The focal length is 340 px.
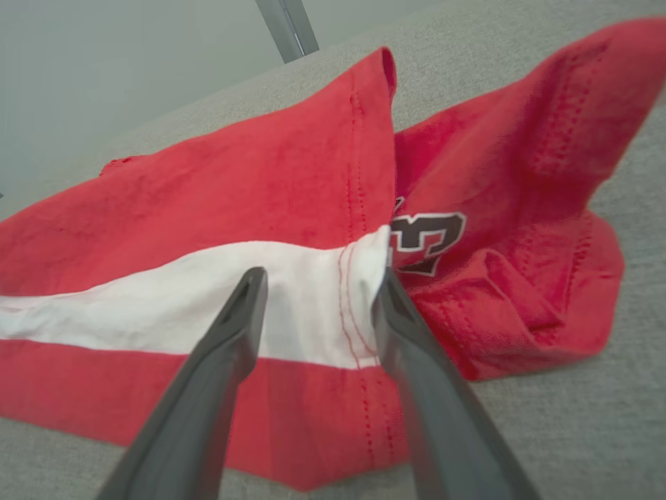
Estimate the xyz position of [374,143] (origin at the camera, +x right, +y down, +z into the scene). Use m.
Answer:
(0.015, -0.038, 0.125)

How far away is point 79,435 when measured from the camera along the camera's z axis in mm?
146

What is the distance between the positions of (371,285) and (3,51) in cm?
95.2

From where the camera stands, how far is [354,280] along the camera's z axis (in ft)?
0.338

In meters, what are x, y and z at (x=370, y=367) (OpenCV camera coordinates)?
(0.011, 0.034, 0.102)

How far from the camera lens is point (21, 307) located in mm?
163

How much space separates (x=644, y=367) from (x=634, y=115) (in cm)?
6.6

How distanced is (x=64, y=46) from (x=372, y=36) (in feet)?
2.243

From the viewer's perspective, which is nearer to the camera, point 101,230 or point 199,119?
point 101,230

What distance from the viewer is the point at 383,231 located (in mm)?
105

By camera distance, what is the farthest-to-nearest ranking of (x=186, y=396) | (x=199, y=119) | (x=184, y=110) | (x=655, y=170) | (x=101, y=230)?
(x=184, y=110)
(x=199, y=119)
(x=101, y=230)
(x=655, y=170)
(x=186, y=396)

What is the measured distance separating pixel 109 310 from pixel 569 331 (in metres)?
0.165

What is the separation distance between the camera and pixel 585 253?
0.110 metres

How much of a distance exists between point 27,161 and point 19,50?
0.322 m

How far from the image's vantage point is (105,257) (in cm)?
16.2

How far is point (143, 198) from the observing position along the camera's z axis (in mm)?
162

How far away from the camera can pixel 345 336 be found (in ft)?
0.340

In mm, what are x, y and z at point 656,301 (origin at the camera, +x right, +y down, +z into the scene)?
(93, 15, 103)

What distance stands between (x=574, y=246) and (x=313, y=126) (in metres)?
0.100

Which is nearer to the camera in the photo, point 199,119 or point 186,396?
point 186,396

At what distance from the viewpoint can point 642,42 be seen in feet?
0.232

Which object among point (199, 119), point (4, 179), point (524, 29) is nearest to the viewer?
point (524, 29)

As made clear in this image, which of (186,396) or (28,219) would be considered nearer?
(186,396)
